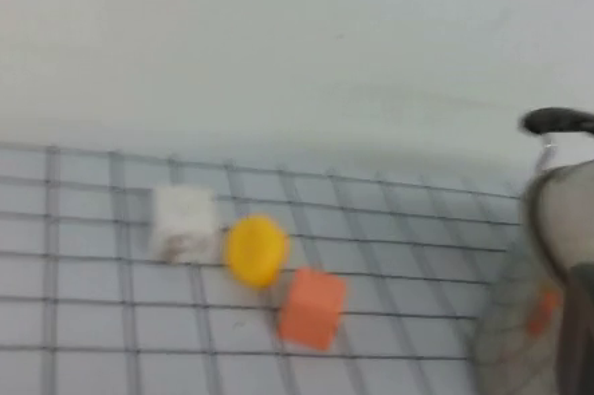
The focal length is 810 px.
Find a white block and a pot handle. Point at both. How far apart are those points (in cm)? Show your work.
White block: pixel (184, 209), depth: about 58.4 cm
Pot handle: pixel (541, 122), depth: about 59.3 cm
Offset across the image: about 26.7 cm
Depth offset = 59.3 - 58.4 = 0.9 cm
Distance = sqrt(offset across the image^2 + depth offset^2) = sqrt(26.7^2 + 0.9^2) = 26.7 cm
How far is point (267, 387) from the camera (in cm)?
50.5
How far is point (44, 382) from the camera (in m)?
0.459
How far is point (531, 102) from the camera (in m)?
0.765
